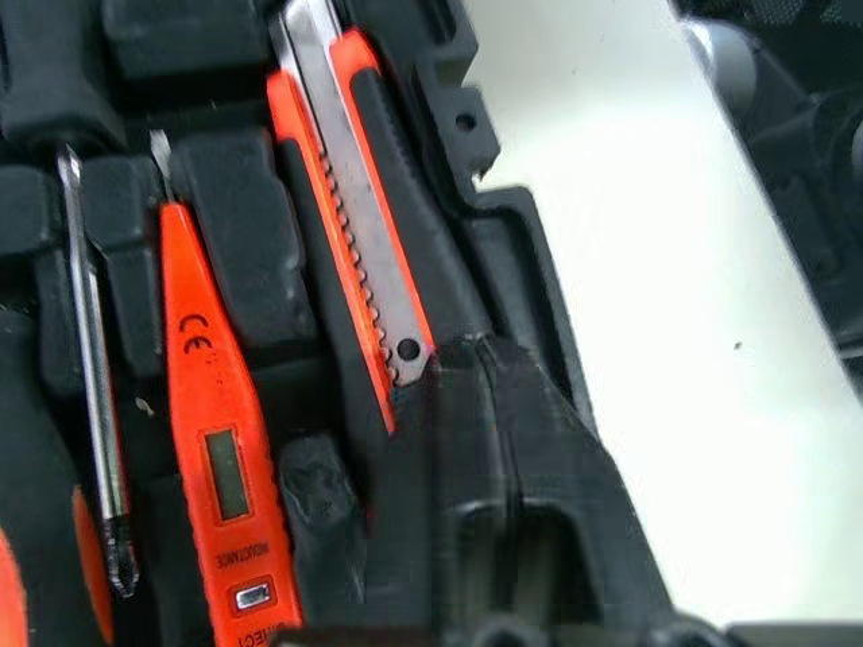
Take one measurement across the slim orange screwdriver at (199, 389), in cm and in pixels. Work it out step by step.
Actual size ≈ 1.6 cm
Endpoints: (169, 396), (251, 379)
Size in pixels = √((251 − 169)² + (396 − 379)²) = 84 px
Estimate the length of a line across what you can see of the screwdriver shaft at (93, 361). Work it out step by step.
Actual size ≈ 9.3 cm
Endpoints: (64, 146), (126, 596)
Size in pixels = √((126 − 64)² + (596 − 146)²) = 454 px
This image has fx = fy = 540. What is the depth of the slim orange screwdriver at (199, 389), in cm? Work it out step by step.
Distance from the camera = focal length × actual size / size in pixels = 540 × 1.6 / 84 = 10.3 cm
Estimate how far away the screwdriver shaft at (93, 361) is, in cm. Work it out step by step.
Distance from the camera = focal length × actual size / size in pixels = 540 × 9.3 / 454 = 11.1 cm
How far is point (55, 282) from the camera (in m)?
0.108
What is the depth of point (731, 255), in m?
0.161
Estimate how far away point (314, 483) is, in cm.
10.8
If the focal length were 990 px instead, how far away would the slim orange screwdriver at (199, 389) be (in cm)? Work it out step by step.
Distance from the camera = focal length × actual size / size in pixels = 990 × 1.6 / 84 = 18.9 cm
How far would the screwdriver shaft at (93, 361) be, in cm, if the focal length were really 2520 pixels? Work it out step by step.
Distance from the camera = focal length × actual size / size in pixels = 2520 × 9.3 / 454 = 51.6 cm
